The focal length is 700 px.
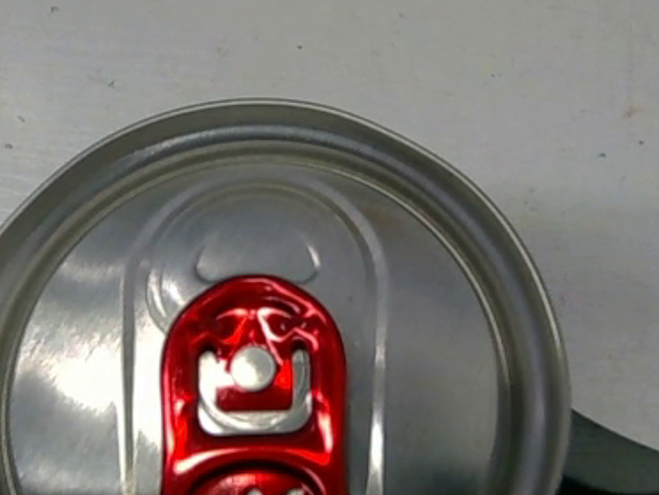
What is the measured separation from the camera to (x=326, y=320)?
7.7 centimetres

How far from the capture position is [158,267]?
0.266 feet

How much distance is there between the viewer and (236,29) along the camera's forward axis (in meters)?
0.22

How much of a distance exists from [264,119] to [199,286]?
2.3cm

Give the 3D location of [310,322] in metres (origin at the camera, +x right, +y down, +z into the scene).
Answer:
(-0.002, 0.008, 0.077)

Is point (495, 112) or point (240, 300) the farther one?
point (495, 112)

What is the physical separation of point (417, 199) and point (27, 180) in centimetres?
15.1

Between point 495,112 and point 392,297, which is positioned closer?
point 392,297

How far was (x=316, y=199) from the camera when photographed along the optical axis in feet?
0.28

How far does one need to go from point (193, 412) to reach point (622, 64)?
203 mm

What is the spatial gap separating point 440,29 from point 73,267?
174mm

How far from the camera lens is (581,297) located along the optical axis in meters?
0.20

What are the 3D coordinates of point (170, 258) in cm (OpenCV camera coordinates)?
(-1.9, 0.1, 8.1)

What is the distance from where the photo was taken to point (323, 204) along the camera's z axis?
0.09m

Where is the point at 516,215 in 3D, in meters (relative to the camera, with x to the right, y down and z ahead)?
(0.056, -0.010, 0.208)

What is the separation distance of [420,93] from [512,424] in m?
0.15

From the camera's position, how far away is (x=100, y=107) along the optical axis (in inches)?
8.20

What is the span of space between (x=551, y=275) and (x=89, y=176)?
0.15 m

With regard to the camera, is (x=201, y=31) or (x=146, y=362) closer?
(x=146, y=362)

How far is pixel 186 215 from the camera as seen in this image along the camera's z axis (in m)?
0.08

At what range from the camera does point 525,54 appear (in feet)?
0.73
